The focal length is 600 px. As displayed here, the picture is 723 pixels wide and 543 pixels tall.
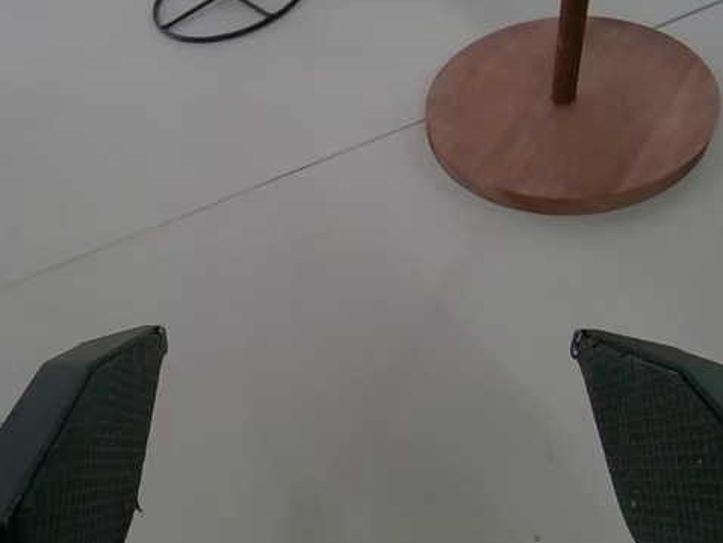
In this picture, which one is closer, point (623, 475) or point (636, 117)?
point (623, 475)

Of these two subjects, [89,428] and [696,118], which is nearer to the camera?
[89,428]

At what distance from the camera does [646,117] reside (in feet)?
1.016

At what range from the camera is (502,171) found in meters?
0.303

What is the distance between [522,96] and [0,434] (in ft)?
1.051

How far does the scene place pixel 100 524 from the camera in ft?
0.223

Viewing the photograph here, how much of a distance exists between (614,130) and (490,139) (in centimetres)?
6.0

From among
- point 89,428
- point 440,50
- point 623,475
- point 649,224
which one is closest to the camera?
point 89,428

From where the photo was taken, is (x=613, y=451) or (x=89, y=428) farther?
(x=613, y=451)

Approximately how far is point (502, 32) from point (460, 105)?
0.068 metres

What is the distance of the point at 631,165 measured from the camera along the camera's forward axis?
0.961ft

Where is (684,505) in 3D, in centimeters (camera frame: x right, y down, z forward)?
(4.0, 2.9, 7.5)

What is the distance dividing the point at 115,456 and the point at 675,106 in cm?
32.0

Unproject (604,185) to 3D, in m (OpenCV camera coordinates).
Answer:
(0.112, -0.040, 0.288)

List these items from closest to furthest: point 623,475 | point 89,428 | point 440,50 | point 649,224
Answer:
point 89,428
point 623,475
point 649,224
point 440,50

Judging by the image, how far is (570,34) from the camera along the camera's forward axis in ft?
0.968

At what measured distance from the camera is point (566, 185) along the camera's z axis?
0.958 feet

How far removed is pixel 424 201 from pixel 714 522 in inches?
9.84

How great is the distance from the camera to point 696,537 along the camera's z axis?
7.3 centimetres

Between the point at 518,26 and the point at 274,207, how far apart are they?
0.613 ft

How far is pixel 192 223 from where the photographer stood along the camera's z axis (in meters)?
0.326

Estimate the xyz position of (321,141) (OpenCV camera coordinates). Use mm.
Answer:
(-24, -76, 351)

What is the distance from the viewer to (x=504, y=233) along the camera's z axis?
0.292 metres
